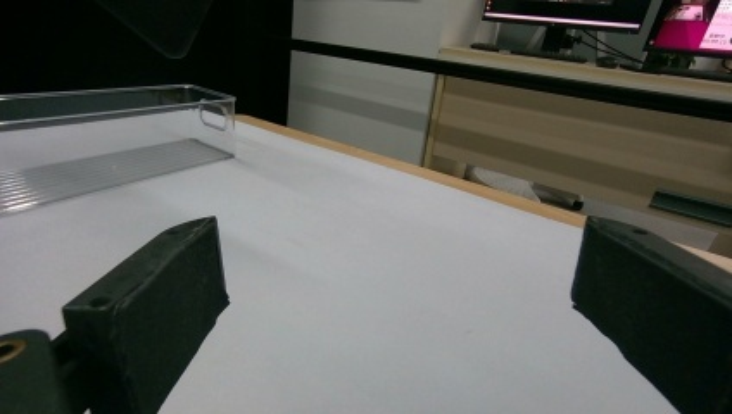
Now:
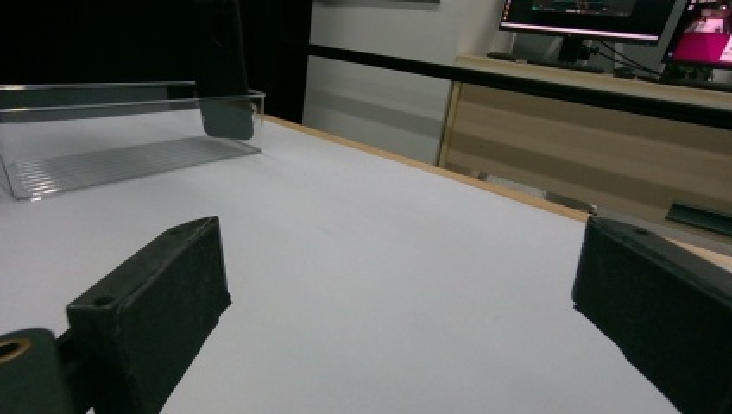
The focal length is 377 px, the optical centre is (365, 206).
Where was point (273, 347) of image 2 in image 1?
[235, 374]
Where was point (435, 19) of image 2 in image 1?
[418, 10]
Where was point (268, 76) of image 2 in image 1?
[249, 74]
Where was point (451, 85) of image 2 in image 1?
[435, 78]
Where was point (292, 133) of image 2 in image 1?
[268, 135]
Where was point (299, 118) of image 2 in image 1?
[283, 115]
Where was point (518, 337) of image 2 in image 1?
[492, 350]
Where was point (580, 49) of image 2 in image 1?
[564, 38]
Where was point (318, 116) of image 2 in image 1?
[304, 112]
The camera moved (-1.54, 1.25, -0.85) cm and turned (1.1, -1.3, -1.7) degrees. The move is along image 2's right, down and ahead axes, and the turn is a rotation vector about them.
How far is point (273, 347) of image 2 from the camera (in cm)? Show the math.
Same point in image 1: (235, 374)
Lens distortion: small
Corrected for the turn = (235, 374) rotated by (-1.1, 1.3, 1.7) degrees = (238, 378)
Disparity in x = 238 − 273 = -35 px
Pixels from centre = 238 − 365 = -127 px
Depth = (focal length × move right − pixels from centre × move ahead) / disparity = (377 × (-1.54) − (-127) × (-0.85)) / (-35) = (-580.58 − 107.95) / (-35) = -688.53 / (-35) = 19.7 cm
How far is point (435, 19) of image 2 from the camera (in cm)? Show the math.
Same point in image 1: (418, 10)
Lens distortion: small
Corrected for the turn = (418, 10) rotated by (-1.1, 1.3, 1.7) degrees = (432, 20)
Disparity in x = 432 − 435 = -3 px, too small to triangulate
Depth by eye ≈ 141.2 cm
